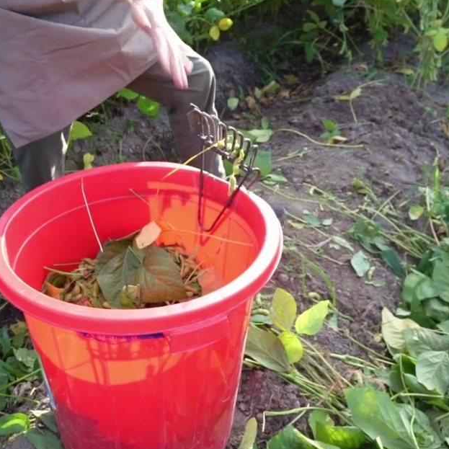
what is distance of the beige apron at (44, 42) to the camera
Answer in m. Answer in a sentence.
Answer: From the viewpoint of this photo, the beige apron at (44, 42) is 1.395 m away.
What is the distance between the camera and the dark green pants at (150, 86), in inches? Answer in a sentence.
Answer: The dark green pants at (150, 86) lies at roughly 61.5 in from the camera.
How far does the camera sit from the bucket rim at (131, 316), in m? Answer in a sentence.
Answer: The bucket rim at (131, 316) is at a depth of 1.057 m.
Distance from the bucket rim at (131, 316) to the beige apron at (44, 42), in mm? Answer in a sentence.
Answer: The estimated distance from the bucket rim at (131, 316) to the beige apron at (44, 42) is 584 mm.
